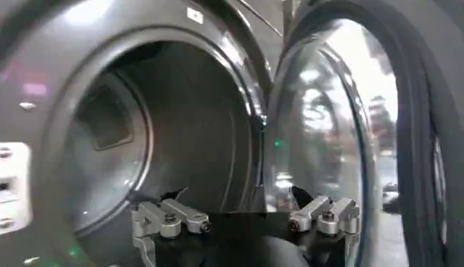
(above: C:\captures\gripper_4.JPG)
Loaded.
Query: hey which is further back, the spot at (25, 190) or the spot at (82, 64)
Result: The spot at (82, 64), by depth.
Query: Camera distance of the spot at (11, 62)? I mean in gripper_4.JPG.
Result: Approximately 219 mm.
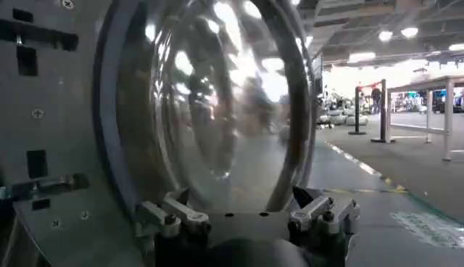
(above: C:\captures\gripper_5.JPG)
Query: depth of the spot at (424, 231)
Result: That's 1027 mm.
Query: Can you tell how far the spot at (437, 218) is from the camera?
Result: The spot at (437, 218) sits about 1131 mm away.
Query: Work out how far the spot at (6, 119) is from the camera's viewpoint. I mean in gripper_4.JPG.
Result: The camera is 219 mm from the spot at (6, 119).
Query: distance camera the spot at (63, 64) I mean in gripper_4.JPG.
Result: Its depth is about 255 mm.
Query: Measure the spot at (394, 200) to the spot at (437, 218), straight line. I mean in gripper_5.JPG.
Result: Straight line: 245 mm.
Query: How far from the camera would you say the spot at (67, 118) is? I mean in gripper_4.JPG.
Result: It's 263 mm away.
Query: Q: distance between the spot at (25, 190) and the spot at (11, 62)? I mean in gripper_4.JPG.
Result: They're about 122 mm apart.
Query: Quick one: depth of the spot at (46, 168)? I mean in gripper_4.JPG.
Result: Its depth is about 247 mm.
